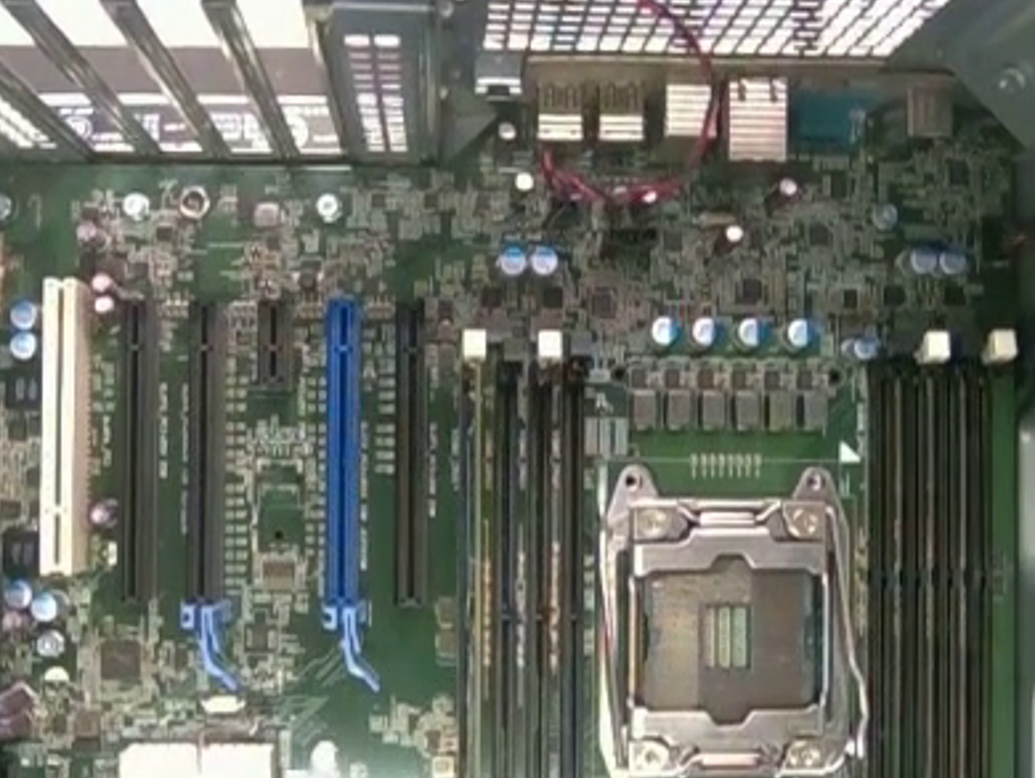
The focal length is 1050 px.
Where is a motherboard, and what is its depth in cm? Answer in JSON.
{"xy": [407, 495], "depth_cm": 32.3}
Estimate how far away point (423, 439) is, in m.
0.323
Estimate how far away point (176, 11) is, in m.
0.221
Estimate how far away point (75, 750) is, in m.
0.320
